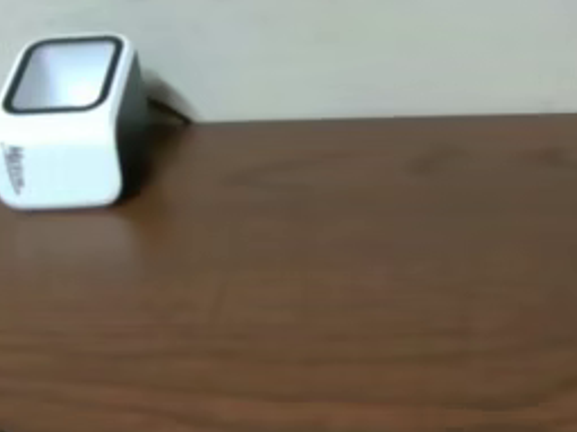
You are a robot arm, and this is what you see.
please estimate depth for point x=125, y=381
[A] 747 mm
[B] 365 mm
B
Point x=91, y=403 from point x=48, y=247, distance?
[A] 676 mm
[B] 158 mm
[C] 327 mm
B
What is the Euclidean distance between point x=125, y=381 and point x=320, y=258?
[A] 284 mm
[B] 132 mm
B
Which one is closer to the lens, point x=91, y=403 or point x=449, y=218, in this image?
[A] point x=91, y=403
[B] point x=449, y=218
A
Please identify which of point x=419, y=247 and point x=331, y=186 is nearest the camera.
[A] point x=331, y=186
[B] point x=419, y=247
B
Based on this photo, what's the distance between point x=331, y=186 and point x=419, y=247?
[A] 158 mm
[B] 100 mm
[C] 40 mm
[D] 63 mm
B
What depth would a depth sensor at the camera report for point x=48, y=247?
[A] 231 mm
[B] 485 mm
B
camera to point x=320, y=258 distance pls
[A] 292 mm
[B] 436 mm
B
